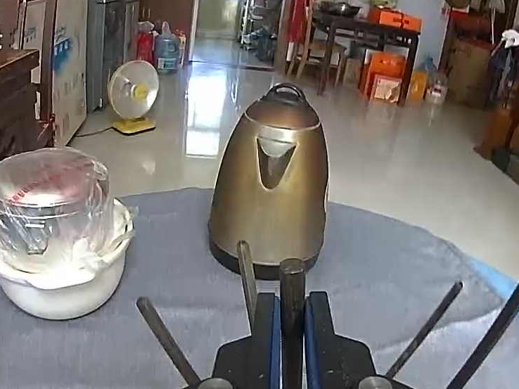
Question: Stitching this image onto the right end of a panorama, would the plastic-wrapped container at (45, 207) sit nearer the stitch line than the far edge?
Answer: yes

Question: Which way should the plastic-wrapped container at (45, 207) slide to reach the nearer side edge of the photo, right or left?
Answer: left

